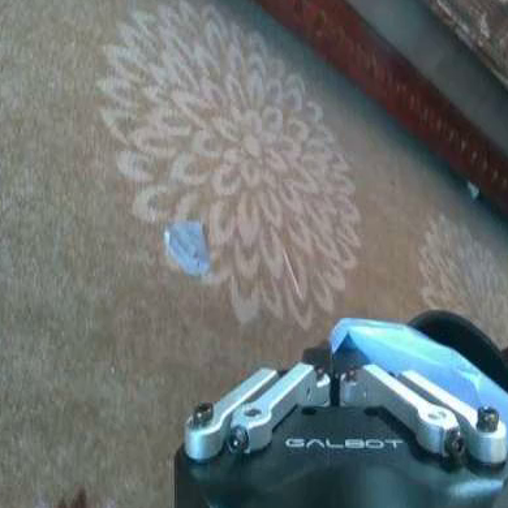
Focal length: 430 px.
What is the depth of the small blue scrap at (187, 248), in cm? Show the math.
Physical size ≈ 4.7 cm
Edge pixels: (167, 253), (206, 245)
Size in the image = √((206 - 167)² + (253 - 245)²) = 40 px
Depth = focal length × physical size / size in the image = 430 × 4.7 / 40 = 50.5 cm
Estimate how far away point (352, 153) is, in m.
0.834
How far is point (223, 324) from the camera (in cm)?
49.2
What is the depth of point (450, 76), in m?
0.794
